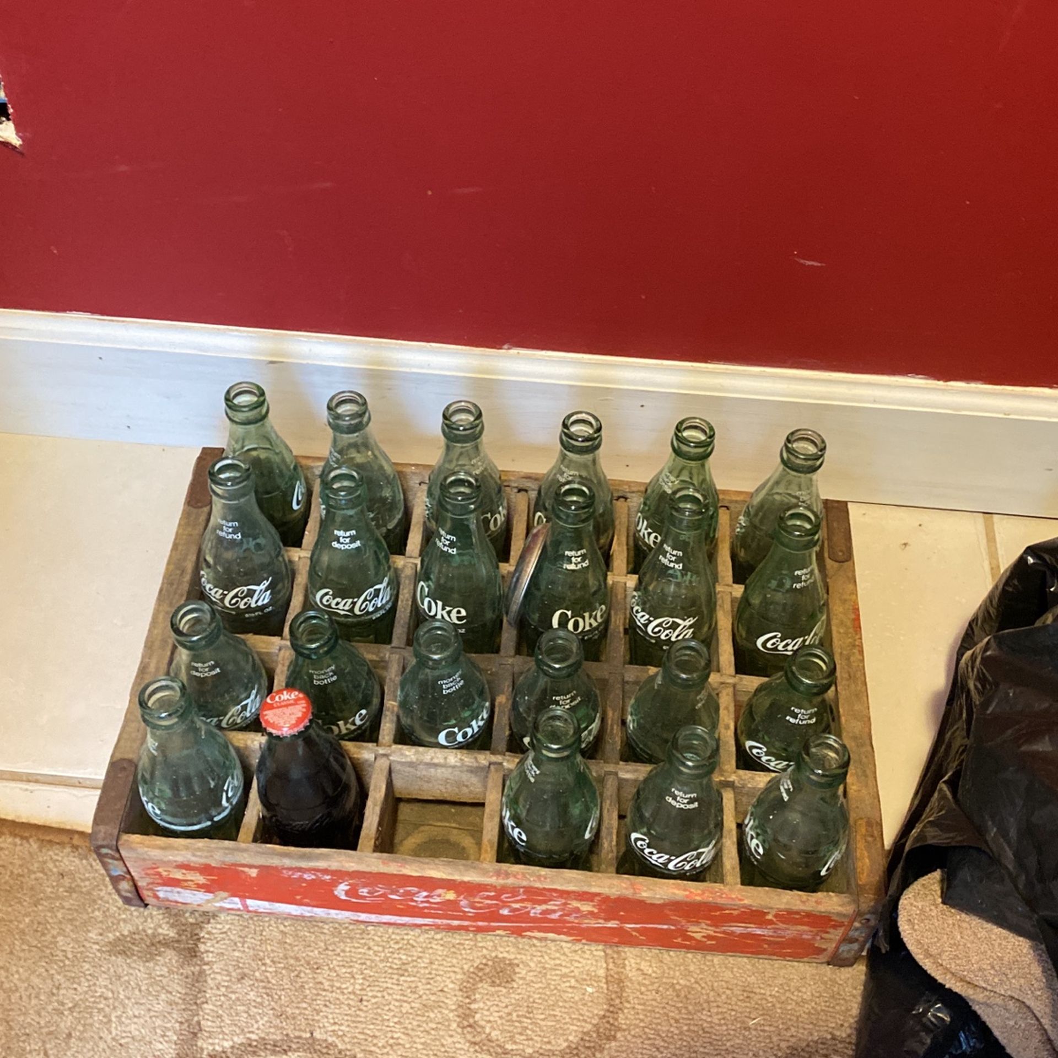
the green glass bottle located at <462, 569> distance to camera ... 1072 millimeters.
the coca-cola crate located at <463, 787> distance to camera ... 1075 millimeters.
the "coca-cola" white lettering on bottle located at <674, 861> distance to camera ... 1016 millimeters.
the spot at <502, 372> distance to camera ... 1228 millimeters.
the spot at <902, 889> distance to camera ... 985 millimeters.
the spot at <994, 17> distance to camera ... 1001 millimeters.
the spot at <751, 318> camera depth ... 1186 millimeters.
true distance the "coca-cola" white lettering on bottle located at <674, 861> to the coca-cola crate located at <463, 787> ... 148 millimeters.
